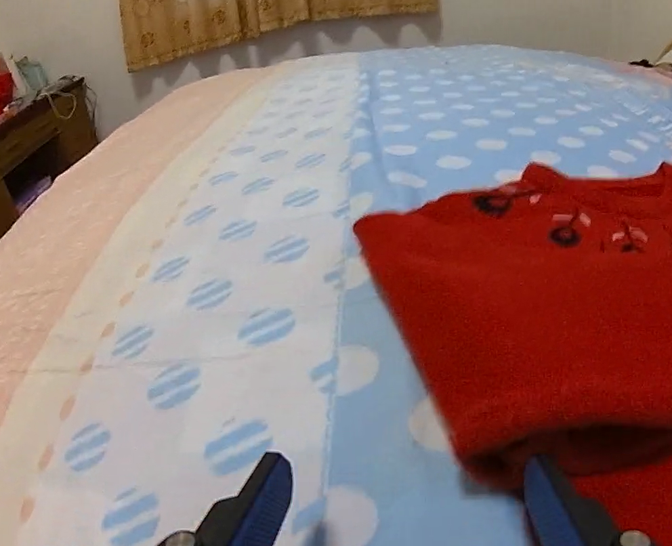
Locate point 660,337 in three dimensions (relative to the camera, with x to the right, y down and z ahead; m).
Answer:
(0.137, 0.021, 0.135)

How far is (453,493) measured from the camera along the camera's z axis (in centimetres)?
12.3

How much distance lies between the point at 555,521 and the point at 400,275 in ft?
0.443

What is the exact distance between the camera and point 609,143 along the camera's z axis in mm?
367

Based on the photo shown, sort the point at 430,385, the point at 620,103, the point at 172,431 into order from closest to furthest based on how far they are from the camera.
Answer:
the point at 430,385 → the point at 172,431 → the point at 620,103

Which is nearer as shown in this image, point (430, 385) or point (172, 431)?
point (430, 385)

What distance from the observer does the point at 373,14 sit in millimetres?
1690

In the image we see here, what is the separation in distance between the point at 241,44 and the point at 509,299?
212.2 centimetres

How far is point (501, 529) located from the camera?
0.107 meters

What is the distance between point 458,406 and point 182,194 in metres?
0.352

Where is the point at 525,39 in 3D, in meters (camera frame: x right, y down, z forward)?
(0.880, -1.253, 1.726)

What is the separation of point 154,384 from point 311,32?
2038mm

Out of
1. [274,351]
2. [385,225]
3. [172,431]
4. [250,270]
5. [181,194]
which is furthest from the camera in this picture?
[181,194]

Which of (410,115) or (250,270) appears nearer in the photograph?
(250,270)

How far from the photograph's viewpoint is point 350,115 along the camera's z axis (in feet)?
1.628

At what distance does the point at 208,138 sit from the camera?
1.759 ft

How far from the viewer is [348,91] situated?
608 mm

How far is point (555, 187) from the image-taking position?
28.0 centimetres

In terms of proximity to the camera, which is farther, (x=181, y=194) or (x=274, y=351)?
(x=181, y=194)

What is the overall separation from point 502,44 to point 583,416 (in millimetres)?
2195

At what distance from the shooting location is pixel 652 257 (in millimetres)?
193

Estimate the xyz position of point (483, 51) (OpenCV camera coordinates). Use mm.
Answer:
(361, -621, 964)

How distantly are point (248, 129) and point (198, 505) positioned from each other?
1.610 feet
